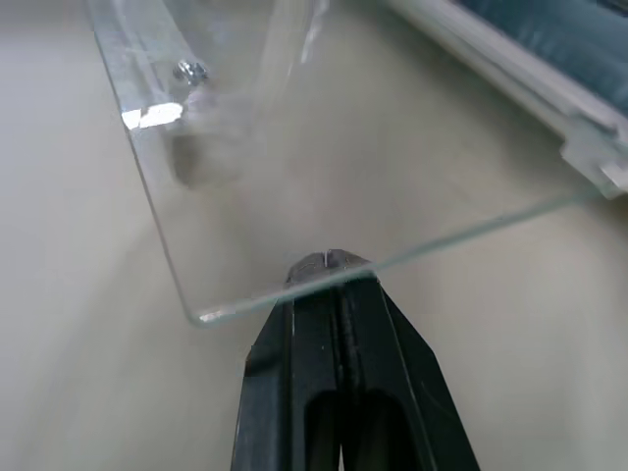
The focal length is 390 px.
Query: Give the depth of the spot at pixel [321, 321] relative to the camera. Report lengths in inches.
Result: 2.6
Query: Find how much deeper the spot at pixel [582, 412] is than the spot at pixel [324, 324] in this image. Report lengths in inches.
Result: 1.1
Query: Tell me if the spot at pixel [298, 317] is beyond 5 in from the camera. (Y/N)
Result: N
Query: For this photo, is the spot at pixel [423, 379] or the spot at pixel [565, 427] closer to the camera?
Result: spot at pixel [423, 379]
